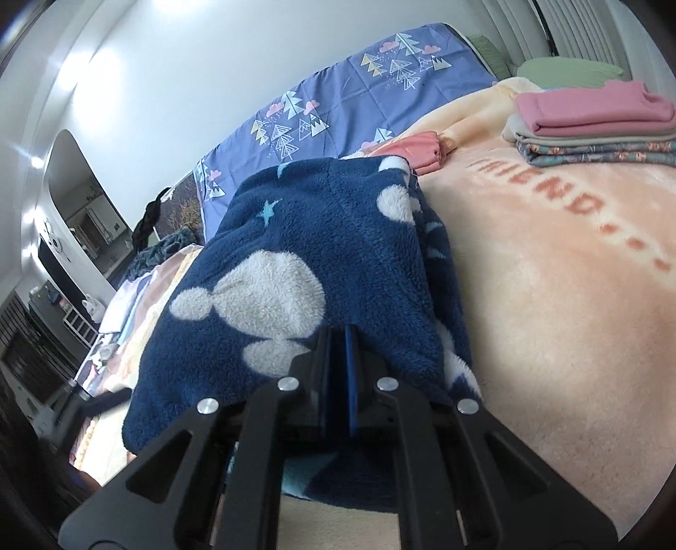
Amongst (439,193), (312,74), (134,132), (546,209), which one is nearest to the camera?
(546,209)

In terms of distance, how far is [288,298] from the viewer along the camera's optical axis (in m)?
0.113

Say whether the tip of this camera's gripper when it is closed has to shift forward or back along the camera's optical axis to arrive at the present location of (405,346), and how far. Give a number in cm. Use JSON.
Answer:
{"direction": "back", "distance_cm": 3.4}

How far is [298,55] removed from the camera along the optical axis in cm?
90.1

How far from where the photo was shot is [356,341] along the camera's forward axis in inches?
3.81

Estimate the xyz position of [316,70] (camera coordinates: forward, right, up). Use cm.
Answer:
(93.7, -10.4, 92.1)

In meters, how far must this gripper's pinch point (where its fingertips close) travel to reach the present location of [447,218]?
0.125

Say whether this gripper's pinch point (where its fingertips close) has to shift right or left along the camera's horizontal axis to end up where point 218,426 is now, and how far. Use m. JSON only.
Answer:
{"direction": "left", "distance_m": 0.035}

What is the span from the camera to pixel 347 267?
0.121m

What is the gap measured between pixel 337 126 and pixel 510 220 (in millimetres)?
969

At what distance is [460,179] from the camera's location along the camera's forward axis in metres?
0.225

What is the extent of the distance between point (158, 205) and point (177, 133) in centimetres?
44.3

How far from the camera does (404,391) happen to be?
7.2cm

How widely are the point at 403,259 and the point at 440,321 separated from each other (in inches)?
1.28

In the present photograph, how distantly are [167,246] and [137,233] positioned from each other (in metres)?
0.470

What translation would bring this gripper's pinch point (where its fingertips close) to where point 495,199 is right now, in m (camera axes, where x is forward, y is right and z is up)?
(0.031, 0.114, 0.088)

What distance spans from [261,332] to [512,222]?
0.157m

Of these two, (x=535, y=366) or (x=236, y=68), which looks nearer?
(x=535, y=366)

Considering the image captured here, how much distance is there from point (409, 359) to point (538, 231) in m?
0.107

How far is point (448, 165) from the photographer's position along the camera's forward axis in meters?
0.288

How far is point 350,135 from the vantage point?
92.6 cm

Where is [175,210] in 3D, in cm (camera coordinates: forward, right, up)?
(123.7, -92.1, 33.4)

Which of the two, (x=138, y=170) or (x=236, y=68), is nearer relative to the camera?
(x=236, y=68)

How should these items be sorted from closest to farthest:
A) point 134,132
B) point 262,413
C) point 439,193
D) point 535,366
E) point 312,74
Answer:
point 262,413, point 535,366, point 439,193, point 312,74, point 134,132

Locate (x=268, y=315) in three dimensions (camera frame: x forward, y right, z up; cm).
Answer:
(10.9, -3.0, -2.0)

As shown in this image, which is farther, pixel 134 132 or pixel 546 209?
pixel 134 132

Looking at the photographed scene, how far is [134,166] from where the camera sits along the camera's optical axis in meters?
1.252
